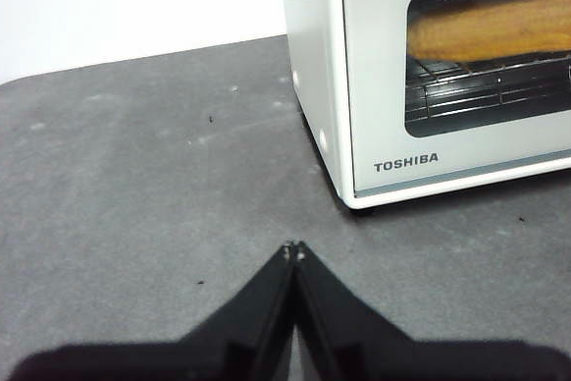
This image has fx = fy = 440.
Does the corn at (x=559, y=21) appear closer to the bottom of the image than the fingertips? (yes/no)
No
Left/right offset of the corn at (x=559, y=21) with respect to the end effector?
Right: 149 millimetres
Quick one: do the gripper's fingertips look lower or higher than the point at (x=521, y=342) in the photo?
Higher
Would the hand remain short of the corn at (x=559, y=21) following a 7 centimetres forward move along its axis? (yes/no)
Yes
